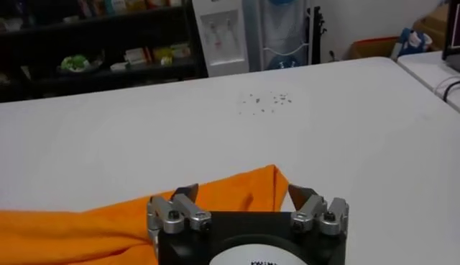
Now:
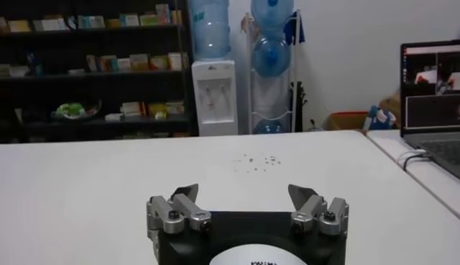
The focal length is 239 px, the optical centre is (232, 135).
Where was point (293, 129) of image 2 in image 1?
[310, 63]
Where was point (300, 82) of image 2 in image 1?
[317, 7]
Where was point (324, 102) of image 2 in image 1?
[346, 29]
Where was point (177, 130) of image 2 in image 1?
[186, 75]
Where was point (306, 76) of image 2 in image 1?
[324, 2]
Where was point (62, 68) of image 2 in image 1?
[55, 15]
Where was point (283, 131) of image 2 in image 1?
[298, 65]
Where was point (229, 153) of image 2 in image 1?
[234, 95]
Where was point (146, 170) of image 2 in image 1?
[144, 120]
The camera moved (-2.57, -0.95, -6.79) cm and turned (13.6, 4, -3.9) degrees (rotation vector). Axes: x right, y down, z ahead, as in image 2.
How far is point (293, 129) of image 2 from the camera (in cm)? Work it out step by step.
Match in image 1: (310, 63)
Lens distortion: small
With the camera's turn undone = (310, 63) rotated by (-13.6, -4, 3.9) degrees = (292, 127)
Disparity in y = 127 - 129 = -2 px, too small to triangulate
Depth by eye ≈ 186.0 cm
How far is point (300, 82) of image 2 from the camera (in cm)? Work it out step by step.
Match in image 1: (317, 7)
Lens distortion: small
With the camera's turn undone = (317, 7) rotated by (-13.6, -4, 3.9) degrees = (298, 79)
Disparity in y = 79 - 82 = -3 px, too small to triangulate
Depth by eye ≈ 194.4 cm
